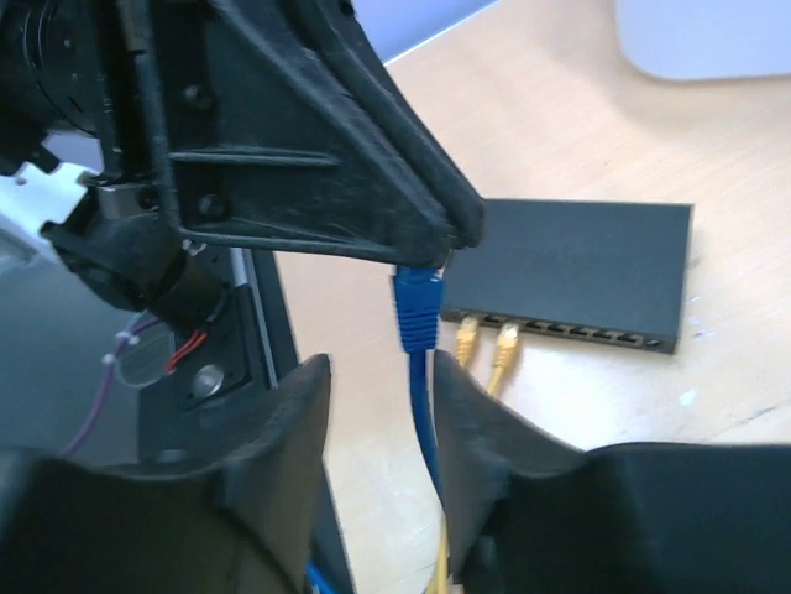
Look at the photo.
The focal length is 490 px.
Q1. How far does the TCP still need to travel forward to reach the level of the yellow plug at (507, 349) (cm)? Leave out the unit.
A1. 10.0

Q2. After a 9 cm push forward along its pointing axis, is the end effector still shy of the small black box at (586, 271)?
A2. Yes

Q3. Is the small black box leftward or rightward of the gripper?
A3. right

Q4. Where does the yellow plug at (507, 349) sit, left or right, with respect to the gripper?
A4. right

